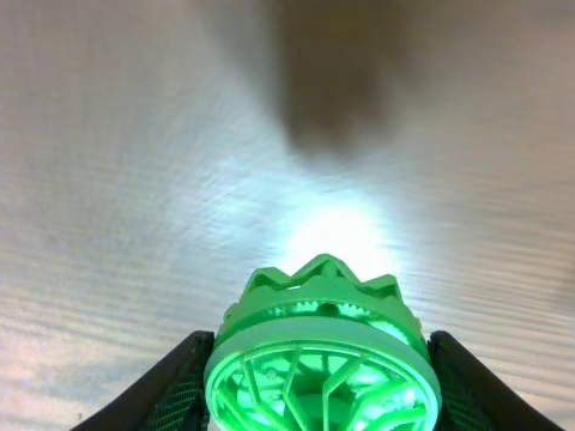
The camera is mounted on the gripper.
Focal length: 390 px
Need to know the nearer one: the spot at pixel x=139, y=269 or the spot at pixel x=448, y=394.
=> The spot at pixel x=448, y=394
Depth reading at the spot at pixel x=524, y=72?
=> 13 cm
What's the depth to the spot at pixel x=427, y=293?
=> 17 cm
How far does the spot at pixel x=64, y=279 lie from the point of view of this shot?
=> 18 cm
